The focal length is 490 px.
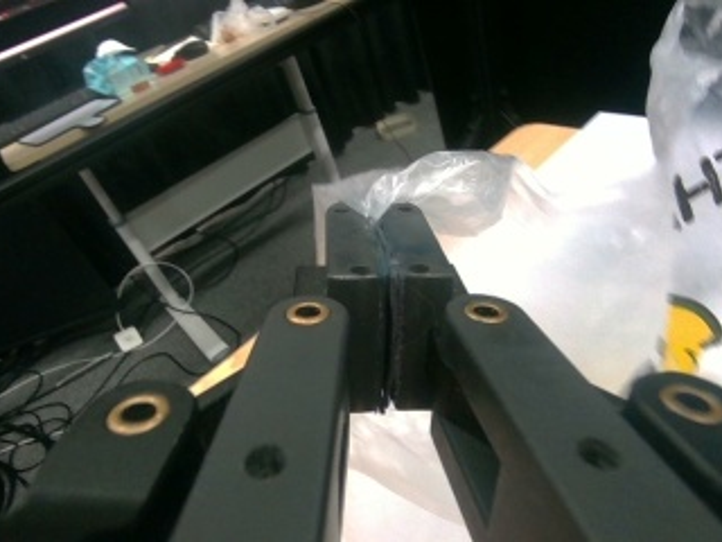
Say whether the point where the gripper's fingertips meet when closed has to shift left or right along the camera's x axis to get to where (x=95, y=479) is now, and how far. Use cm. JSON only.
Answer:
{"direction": "left", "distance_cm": 2.9}

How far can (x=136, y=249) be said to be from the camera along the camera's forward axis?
1.47 meters

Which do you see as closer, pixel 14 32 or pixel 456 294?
pixel 456 294

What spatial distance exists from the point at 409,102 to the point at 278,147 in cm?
102.5

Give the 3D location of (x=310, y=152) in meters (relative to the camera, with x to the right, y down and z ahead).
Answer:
(-0.191, -0.441, 1.821)

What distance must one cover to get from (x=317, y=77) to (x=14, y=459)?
1756mm

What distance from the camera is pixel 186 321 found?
62.03 inches

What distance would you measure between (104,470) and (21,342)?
76.42 inches

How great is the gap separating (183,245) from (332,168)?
70.2 centimetres

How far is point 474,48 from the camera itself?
1.41 m

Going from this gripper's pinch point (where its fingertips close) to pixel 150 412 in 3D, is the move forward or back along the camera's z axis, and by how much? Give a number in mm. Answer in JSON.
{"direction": "back", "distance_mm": 45}

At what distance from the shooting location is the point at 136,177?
1448mm

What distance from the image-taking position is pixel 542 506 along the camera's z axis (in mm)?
52

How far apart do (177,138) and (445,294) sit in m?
1.58

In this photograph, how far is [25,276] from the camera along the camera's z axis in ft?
4.84

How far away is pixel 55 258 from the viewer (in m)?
1.46

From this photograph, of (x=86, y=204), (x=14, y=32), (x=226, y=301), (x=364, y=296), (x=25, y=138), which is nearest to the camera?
(x=364, y=296)

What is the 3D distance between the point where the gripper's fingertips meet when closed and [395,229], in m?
0.009

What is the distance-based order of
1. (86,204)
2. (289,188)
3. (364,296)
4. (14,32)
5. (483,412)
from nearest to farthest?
(483,412) → (364,296) → (14,32) → (86,204) → (289,188)

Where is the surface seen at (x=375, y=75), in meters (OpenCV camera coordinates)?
(0.067, -0.918, 2.307)

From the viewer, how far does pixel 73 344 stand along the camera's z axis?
168.8 cm

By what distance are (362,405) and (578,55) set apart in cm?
139.0

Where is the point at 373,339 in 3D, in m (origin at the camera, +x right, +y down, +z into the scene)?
(0.002, 0.013, 0.091)

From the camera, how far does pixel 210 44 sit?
4.041 ft

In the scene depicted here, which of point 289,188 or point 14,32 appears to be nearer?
point 14,32

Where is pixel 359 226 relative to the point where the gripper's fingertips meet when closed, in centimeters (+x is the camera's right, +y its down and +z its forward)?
(-0.1, -0.6, 0.8)

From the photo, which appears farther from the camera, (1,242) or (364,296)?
(1,242)
